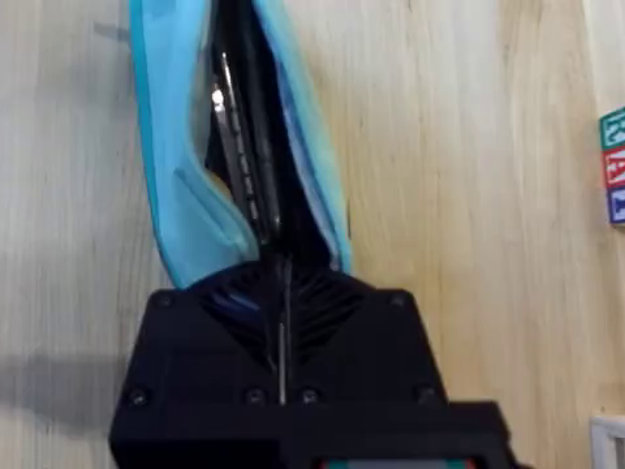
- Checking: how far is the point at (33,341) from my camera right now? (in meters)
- The depth is 0.224 m.
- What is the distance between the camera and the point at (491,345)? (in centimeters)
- Estimated at 32.7 cm.
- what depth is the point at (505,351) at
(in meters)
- Roughly 0.331 m.
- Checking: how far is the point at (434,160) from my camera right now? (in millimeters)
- It's roughly 333 mm from the lens.
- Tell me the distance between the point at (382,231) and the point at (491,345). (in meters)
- Close to 0.108 m.
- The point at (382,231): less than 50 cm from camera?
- Yes.
